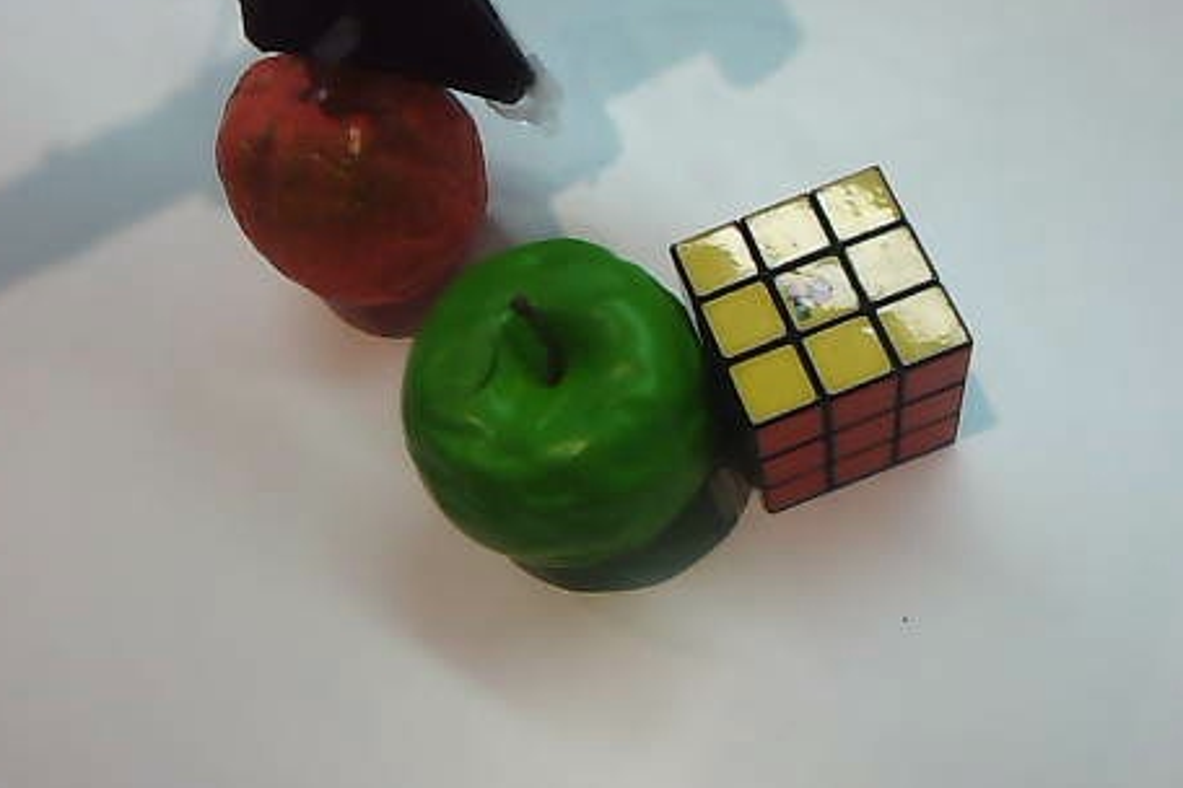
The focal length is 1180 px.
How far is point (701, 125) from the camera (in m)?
0.379
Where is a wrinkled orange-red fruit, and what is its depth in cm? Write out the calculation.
Location: (351, 172)
Edge pixels: (217, 155), (479, 230)
Apparent size = sqrt((479 - 217)^2 + (230 - 155)^2) = 273 px
True size ≈ 7.1 cm
Depth = focal length * true size / apparent size = 1180 * 7.1 / 273 = 30.7 cm
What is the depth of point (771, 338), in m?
0.283
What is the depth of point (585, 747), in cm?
30.9
